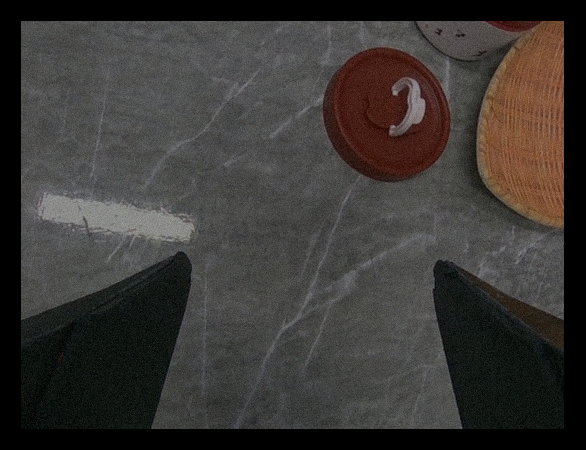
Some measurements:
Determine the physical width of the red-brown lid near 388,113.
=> I'd put it at 0.112 metres.
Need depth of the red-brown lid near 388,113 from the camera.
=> The depth is 0.361 metres.
